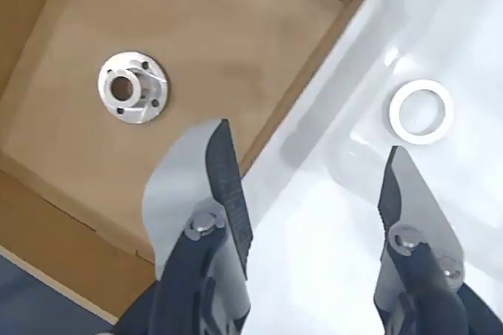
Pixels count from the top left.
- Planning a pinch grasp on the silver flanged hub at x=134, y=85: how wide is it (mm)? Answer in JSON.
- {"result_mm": 55}
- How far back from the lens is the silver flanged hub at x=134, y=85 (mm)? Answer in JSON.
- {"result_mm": 272}
